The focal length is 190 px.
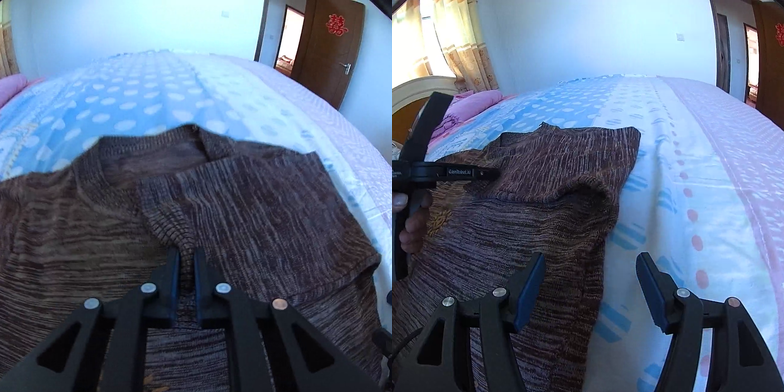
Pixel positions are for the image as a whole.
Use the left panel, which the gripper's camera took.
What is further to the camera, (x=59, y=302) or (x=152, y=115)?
(x=152, y=115)

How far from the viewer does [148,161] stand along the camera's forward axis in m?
0.189

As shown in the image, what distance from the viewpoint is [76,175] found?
16.3 cm

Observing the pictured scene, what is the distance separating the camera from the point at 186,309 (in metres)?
0.105

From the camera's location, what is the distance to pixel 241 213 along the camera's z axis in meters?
0.149

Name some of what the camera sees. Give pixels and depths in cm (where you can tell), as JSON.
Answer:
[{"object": "brown door", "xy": [332, 51]}, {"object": "brown knit sweater", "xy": [265, 217], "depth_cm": 14.8}]

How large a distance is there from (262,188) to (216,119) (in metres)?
0.147

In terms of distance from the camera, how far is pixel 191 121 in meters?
0.251

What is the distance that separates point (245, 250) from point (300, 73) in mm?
2780

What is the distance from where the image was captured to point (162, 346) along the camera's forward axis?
87 mm

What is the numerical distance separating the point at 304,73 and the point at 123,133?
267.5 cm

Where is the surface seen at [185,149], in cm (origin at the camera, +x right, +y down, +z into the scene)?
(-1.1, -5.1, 19.8)

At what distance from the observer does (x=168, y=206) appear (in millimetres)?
152

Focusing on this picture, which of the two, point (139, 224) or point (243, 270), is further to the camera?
point (139, 224)

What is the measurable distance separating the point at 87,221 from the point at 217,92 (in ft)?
1.113

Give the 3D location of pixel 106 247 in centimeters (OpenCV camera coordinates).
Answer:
(-6.9, 3.9, 12.7)

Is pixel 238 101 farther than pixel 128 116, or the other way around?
pixel 238 101

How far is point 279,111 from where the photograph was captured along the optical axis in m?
0.328
